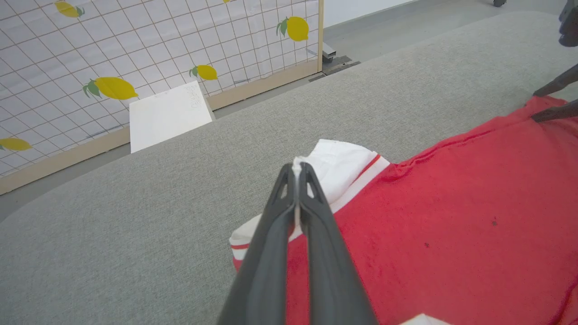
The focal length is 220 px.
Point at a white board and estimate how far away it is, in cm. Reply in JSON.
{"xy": [166, 112], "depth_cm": 63.7}
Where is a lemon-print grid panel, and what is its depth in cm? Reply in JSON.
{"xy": [136, 44], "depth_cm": 56.6}
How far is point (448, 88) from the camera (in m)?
0.281
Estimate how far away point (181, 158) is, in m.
0.257
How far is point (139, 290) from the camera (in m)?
0.174
